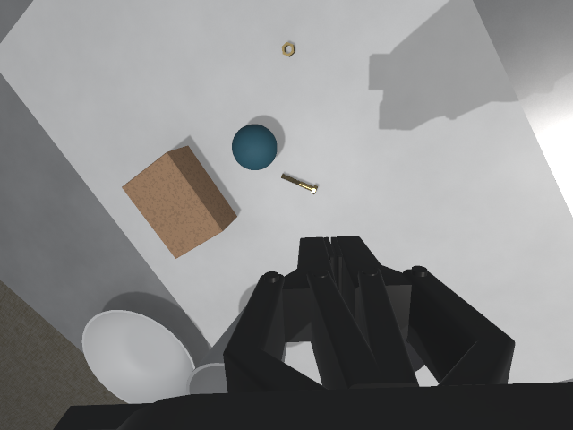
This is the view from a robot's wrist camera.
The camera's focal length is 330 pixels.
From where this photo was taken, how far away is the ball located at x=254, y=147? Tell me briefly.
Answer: That's 0.269 meters.
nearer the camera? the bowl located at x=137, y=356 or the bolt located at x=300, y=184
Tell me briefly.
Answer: The bolt, it seems.
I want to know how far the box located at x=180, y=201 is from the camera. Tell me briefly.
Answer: Somewhere near 0.301 meters.
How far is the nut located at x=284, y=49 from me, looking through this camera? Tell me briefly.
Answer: Around 0.270 meters.
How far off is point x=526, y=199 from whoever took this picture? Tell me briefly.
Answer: I'd estimate 0.273 meters.
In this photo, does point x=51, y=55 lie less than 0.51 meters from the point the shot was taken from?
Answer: yes
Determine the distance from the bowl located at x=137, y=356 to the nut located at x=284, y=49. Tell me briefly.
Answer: About 0.419 meters, straight-line.
